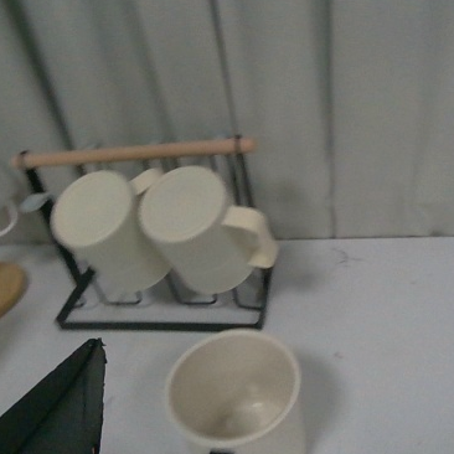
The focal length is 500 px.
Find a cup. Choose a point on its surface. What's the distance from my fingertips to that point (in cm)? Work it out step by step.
Where the fingertips would meet: pixel (285, 341), depth: about 10.0 cm
Cup: pixel (213, 242), depth: about 40.1 cm
Forward = object depth - fingertip depth = 40.1 - 10.0 = 30.1 cm
Right of the fingertips: about -3.4 cm
Down from the fingertips: about -1.3 cm
Distance = sqrt(forward^2 + right^2 + down^2) = sqrt(30.1^2 + (-3.4)^2 + (-1.3)^2) = 30.3 cm
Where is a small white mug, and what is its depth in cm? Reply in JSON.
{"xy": [92, 221], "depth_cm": 41.2}
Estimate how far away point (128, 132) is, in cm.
51.9
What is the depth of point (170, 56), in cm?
44.8
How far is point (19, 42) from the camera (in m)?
0.478
